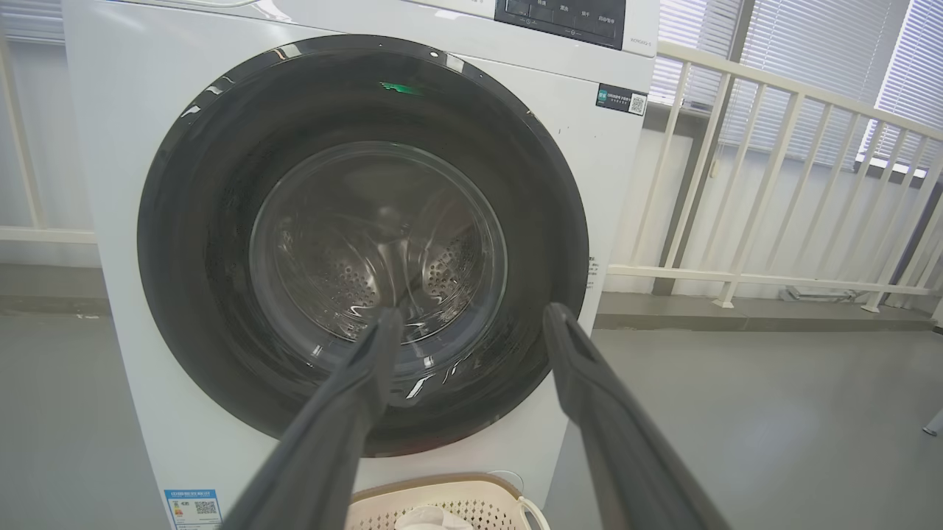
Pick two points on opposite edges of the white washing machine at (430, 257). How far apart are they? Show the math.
Actual size ~ 58.5 cm
Edges: (101, 257), (608, 257)
Size in pixels = 608 - 101 = 507 px
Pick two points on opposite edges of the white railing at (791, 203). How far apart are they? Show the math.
Actual size ~ 82.8 cm
Edges: (773, 284), (818, 89)
Size in pixels = sqrt((818 - 773)**2 + (284 - 89)**2) = 200 px
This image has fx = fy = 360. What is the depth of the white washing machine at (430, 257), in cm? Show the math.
Depth = focal length * actual size / size in pixels = 360 * 58.5 / 507 = 41.5 cm
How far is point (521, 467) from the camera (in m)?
0.570
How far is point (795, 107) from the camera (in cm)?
132.5
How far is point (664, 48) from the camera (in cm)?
122.5
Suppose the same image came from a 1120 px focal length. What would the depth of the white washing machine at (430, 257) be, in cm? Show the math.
Depth = focal length * actual size / size in pixels = 1120 * 58.5 / 507 = 129.2 cm
